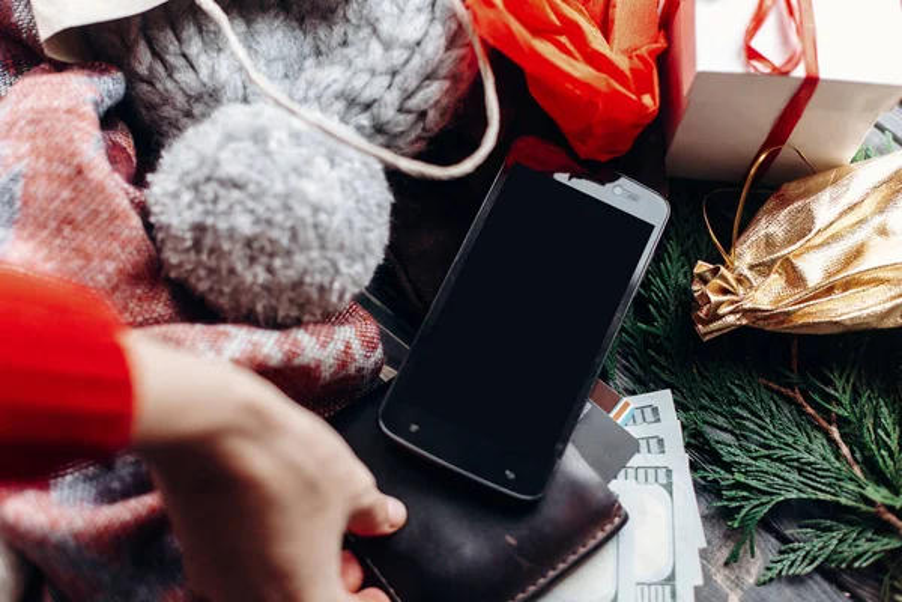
Judging by eye, the knitted pom pom located at (x=268, y=215) is 17.9 inches from the camera.
Of the smartphone located at (x=523, y=319) and the point at (x=342, y=485), the more remote from the camera is the smartphone located at (x=523, y=319).
The segment joining the point at (x=342, y=485) and the smartphone located at (x=523, y=319) has a length of 5.0 inches.
The scene depth at the point at (x=764, y=489) is 21.3 inches.
The Euclidean distance from the point at (x=740, y=512) to the knitted pom pom located at (x=268, y=215) measures 9.7 inches.
